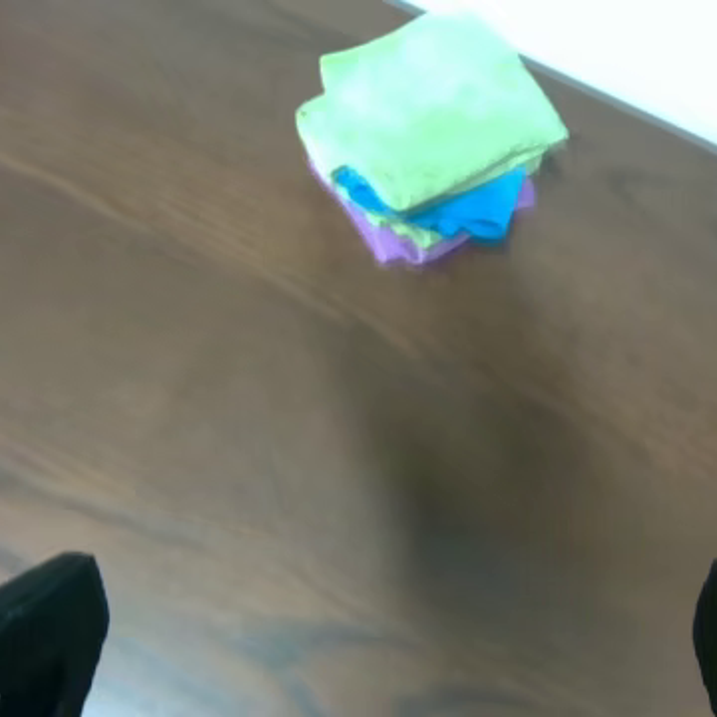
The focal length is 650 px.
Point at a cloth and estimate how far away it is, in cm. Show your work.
Pixel: (433, 116)
Edges: (313, 157), (525, 70)
Size in pixels = sqrt((525 - 313)^2 + (157 - 70)^2) = 229 px
True size ≈ 16.7 cm
Distance from the camera = focal length * true size / size in pixels = 650 * 16.7 / 229 = 47.4 cm
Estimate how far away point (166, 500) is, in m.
0.398
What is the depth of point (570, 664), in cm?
40.5
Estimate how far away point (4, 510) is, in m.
0.379
